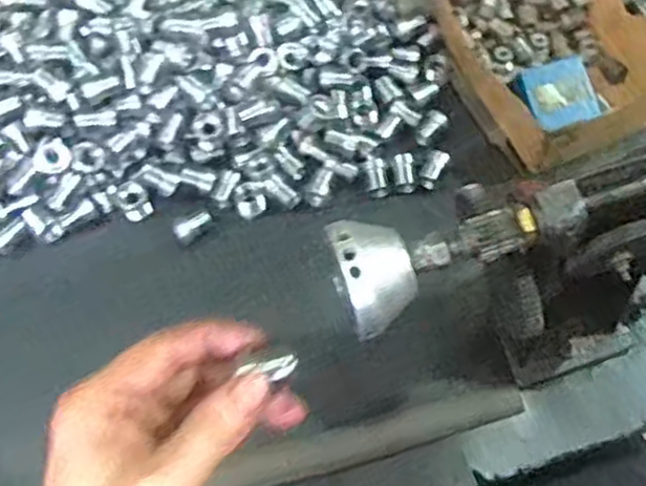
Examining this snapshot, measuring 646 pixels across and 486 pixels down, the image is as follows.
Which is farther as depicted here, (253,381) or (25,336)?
(25,336)

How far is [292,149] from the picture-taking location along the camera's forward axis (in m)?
0.558

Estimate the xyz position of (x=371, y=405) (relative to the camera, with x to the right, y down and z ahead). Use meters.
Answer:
(0.032, 0.101, 0.485)

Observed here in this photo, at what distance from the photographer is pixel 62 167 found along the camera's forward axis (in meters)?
0.520

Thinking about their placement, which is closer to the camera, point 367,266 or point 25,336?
point 367,266

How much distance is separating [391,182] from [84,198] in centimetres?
21.1

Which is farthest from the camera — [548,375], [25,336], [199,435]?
[25,336]

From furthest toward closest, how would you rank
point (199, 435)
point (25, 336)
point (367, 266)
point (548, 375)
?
1. point (25, 336)
2. point (548, 375)
3. point (367, 266)
4. point (199, 435)

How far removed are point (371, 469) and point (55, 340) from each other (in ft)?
0.746

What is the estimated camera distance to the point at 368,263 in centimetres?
32.7

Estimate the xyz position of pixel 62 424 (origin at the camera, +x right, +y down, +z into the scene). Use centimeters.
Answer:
(-9.7, 6.7, 30.3)

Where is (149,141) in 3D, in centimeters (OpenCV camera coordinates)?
(-12.1, -7.3, 54.5)

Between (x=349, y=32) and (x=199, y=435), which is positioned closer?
(x=199, y=435)

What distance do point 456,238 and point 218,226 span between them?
0.236 m

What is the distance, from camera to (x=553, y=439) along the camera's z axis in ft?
1.552

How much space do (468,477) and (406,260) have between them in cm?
19.1

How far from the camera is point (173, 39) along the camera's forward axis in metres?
0.530

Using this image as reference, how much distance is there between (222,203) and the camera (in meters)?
0.537

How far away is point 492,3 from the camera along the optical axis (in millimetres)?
578

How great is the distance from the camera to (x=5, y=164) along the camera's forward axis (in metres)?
0.532

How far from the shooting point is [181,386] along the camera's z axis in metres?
0.336

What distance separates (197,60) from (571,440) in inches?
14.16

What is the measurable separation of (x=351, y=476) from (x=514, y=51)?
1.108 feet
